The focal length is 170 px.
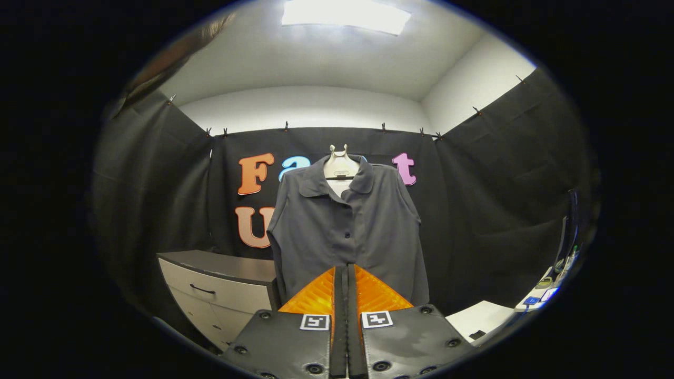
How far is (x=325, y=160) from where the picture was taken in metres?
0.61

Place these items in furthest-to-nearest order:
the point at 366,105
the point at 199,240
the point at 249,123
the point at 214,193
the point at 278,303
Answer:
the point at 366,105 > the point at 249,123 > the point at 214,193 > the point at 199,240 > the point at 278,303

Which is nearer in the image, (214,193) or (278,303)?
(278,303)

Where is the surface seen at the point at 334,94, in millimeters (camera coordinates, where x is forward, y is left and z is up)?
(2071, 98, 1673)

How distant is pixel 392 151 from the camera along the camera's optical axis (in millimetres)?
1319

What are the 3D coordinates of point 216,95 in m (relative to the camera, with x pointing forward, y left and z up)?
(1.819, 2.119, 1.962)

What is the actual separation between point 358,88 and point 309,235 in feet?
8.61

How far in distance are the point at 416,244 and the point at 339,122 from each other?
6.406ft

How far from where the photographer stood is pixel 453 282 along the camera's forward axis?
104.0 cm

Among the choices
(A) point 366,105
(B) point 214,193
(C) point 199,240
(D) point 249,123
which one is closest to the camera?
(C) point 199,240

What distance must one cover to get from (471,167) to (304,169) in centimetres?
127.0

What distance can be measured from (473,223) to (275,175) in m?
1.57

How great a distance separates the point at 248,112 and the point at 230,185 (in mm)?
1421

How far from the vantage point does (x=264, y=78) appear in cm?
174.7

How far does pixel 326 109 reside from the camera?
1994 mm

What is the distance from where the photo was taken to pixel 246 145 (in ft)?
4.06

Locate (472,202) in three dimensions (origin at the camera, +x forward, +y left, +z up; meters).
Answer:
(1.053, -1.011, -0.059)

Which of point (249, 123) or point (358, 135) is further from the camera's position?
point (249, 123)

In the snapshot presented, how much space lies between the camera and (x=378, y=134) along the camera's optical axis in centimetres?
135.6

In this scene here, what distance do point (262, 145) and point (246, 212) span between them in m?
0.63

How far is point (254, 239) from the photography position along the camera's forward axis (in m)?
1.12

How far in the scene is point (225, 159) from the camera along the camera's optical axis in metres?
1.19

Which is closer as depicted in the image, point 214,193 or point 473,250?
point 473,250
